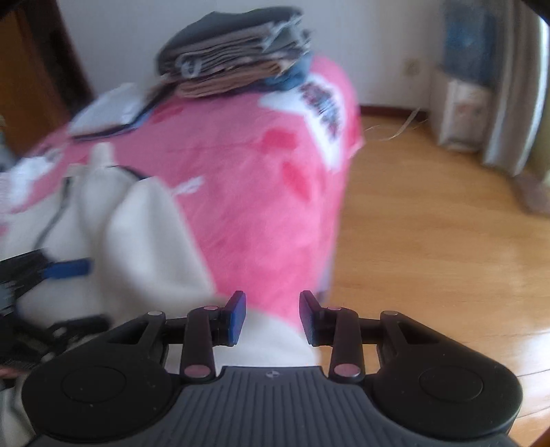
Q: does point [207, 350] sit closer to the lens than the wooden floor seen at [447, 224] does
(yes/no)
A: Yes.
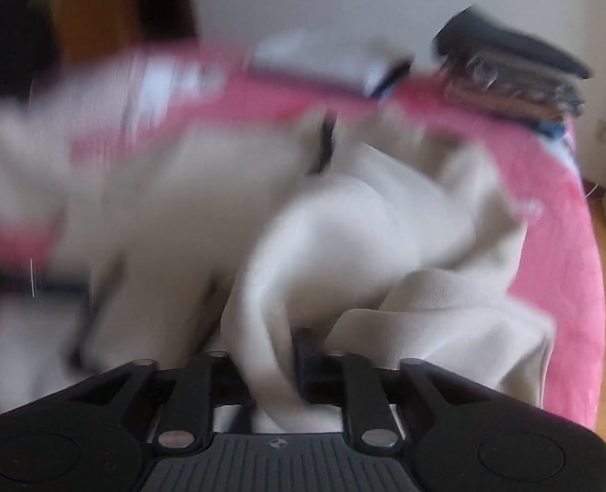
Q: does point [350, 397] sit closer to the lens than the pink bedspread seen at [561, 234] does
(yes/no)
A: Yes.
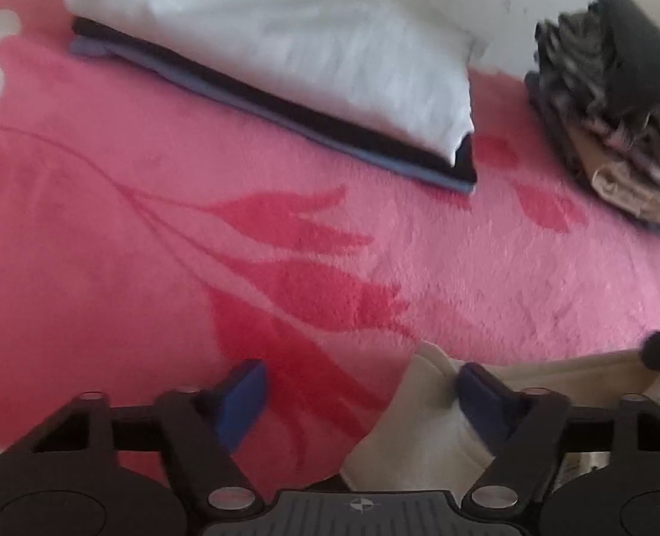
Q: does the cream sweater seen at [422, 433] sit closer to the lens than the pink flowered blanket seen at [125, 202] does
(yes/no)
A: Yes.
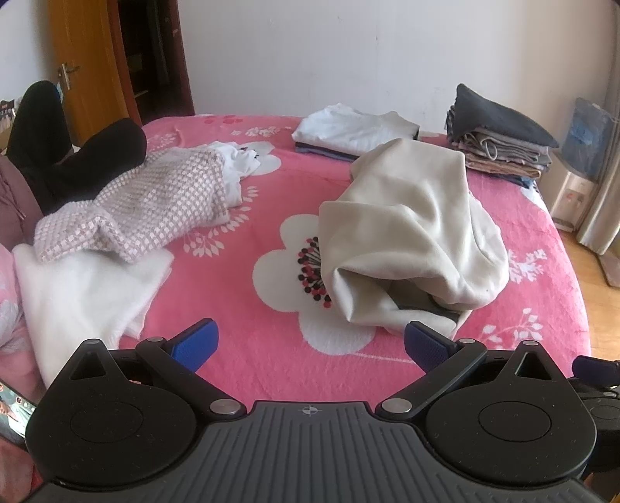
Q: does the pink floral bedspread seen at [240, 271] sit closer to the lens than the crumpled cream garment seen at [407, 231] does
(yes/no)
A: No.
